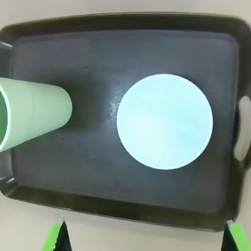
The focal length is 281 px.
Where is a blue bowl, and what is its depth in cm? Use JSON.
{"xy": [165, 121], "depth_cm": 32.8}
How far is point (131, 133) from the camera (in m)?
0.338
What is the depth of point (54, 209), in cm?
45.4
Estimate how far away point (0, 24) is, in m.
0.408
